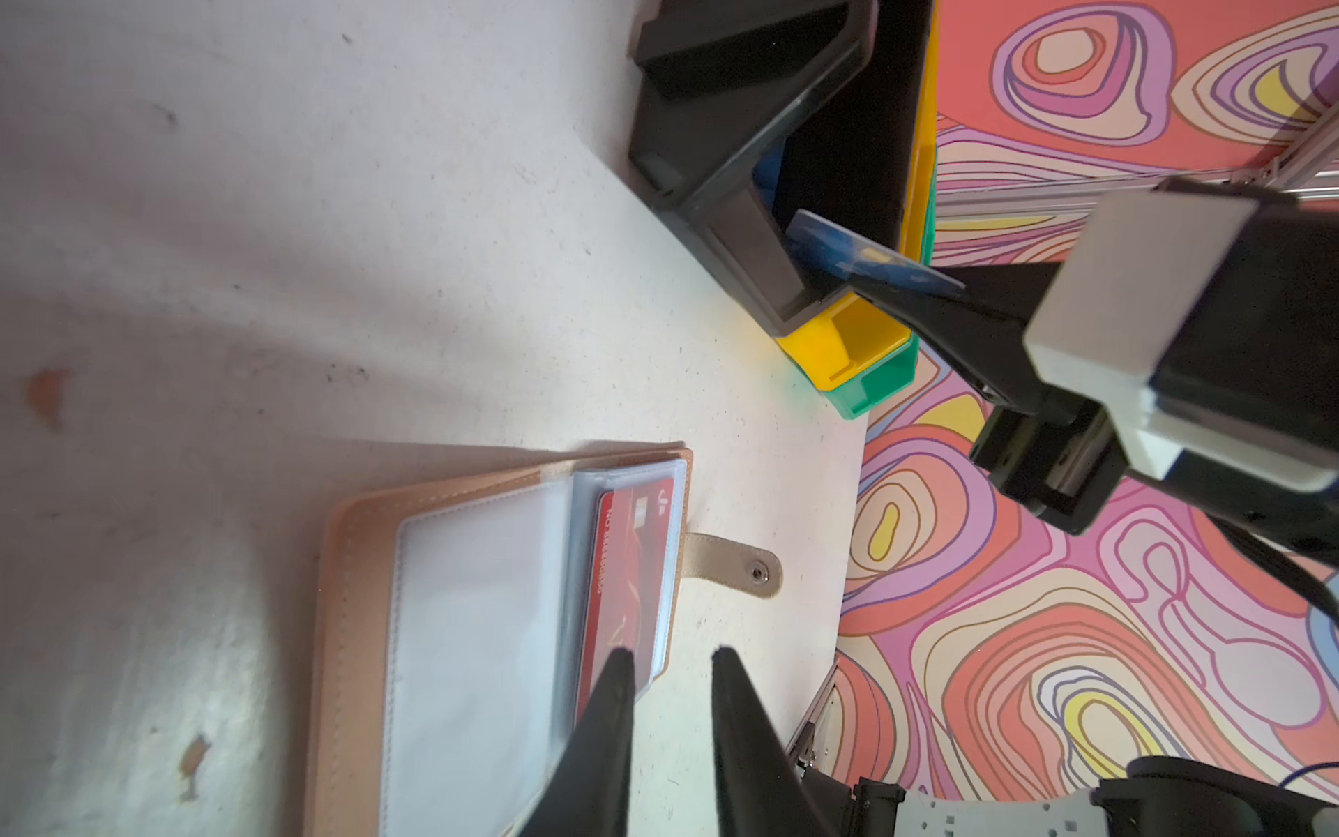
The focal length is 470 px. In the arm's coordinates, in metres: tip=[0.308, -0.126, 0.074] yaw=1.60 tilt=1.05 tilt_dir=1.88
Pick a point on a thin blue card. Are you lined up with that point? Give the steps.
Thin blue card: at (862, 253)
Going straight down, the gripper lands at: (488, 597)
Gap right in the image ≈ 0.126 m
Gap up in the image ≈ 0.085 m
Image right, in the arm's axes = (cos(yaw), sin(yaw)) = (cos(1.60), sin(1.60)) = (-0.029, 1.000)
Image up, in the arm's axes = (-sin(yaw), cos(yaw)) = (-1.000, -0.029)
Move = gap right × image right + gap up × image up = 0.126 × (-0.029, 1.000) + 0.085 × (-1.000, -0.029) = (-0.089, 0.124) m
Goal = tip + move = (0.308, -0.126) + (-0.089, 0.124) = (0.219, -0.002) m
Distance to move = √((-0.089)² + 0.124²) = 0.153 m
Lined up (within 0.02 m)? 0.153 ≥ 0.02, so no
